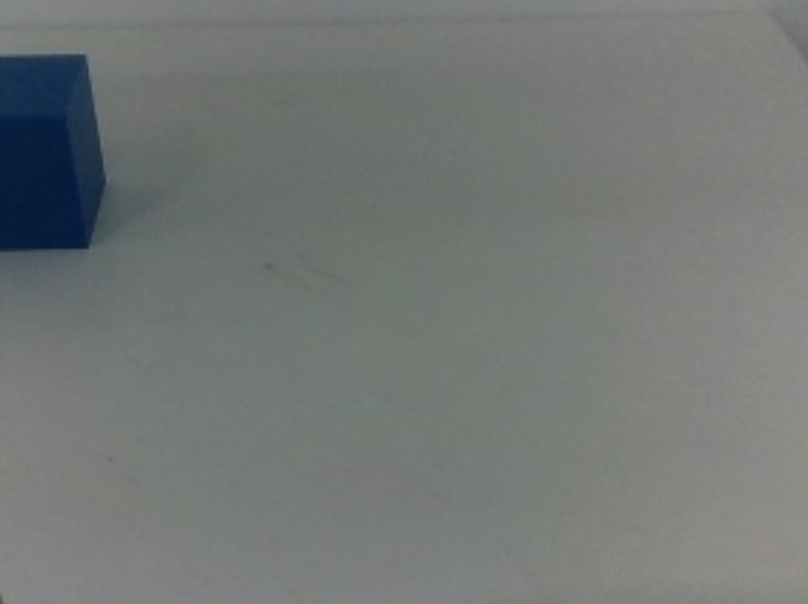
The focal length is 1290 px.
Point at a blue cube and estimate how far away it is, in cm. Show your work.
Position in the image: (1, 118)
Endpoints: (4, 59), (10, 248)
Apparent size = √((10 - 4)² + (248 - 59)²) = 189 px
Actual size ≈ 6.6 cm
Depth = focal length · actual size / apparent size = 1290 · 6.6 / 189 = 45.0 cm
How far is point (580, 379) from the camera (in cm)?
39.6
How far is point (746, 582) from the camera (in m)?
0.33
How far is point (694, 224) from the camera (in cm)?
47.0
